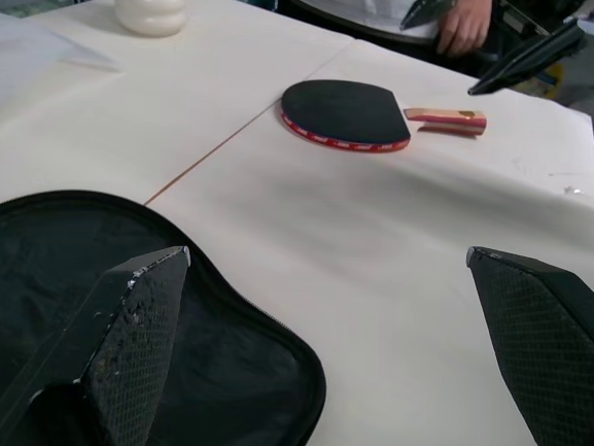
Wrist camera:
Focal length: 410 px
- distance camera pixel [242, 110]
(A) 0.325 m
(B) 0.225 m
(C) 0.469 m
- C
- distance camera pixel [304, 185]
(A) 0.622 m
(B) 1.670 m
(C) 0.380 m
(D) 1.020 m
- C
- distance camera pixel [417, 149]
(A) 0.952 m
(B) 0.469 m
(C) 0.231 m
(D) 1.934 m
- B
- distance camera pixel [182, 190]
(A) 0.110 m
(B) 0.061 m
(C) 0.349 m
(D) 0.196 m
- C
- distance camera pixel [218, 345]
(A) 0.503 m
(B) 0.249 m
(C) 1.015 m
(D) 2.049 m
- B
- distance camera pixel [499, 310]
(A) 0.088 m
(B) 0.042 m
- A
